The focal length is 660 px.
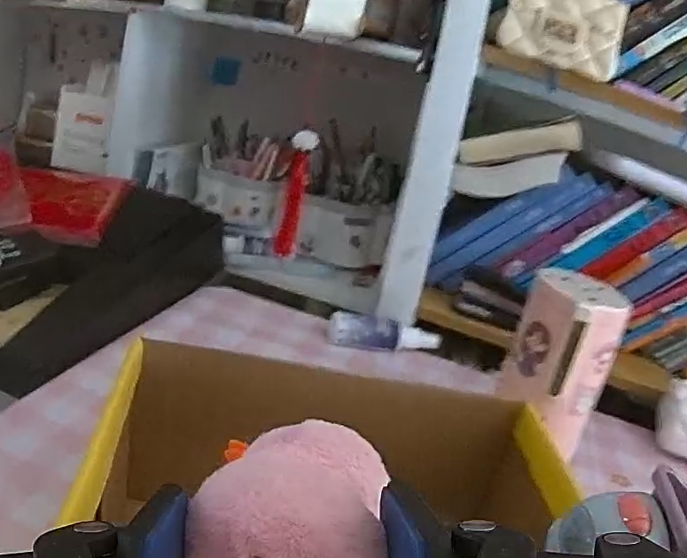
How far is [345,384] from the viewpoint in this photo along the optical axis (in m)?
0.374

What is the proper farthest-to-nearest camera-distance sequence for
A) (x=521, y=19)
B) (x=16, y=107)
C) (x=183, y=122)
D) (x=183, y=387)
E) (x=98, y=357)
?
(x=16, y=107)
(x=183, y=122)
(x=521, y=19)
(x=98, y=357)
(x=183, y=387)

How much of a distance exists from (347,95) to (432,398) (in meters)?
0.667

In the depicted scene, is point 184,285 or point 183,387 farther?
point 184,285

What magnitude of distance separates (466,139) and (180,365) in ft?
1.516

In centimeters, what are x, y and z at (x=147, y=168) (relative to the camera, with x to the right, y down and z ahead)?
(-26.8, -15.7, 88.0)

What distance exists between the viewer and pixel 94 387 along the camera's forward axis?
49.0 cm

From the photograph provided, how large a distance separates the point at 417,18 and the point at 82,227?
446mm

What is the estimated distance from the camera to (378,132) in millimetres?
950

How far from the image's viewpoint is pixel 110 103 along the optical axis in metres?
0.839

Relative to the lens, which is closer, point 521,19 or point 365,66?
point 521,19

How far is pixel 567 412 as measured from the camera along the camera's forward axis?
0.489 m

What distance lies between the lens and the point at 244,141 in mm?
906

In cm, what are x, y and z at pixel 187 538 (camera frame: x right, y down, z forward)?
(-3.2, 5.4, 12.7)

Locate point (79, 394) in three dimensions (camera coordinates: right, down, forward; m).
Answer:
(-0.205, 0.088, 0.479)

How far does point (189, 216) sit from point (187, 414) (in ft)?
1.417

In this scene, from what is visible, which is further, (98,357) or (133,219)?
(133,219)

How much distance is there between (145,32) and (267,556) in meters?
0.806

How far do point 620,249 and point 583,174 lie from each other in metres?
0.095

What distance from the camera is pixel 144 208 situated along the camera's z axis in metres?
0.743

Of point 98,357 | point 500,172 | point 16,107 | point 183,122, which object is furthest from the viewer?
point 16,107

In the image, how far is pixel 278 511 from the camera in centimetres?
12.7

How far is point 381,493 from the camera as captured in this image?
132 millimetres
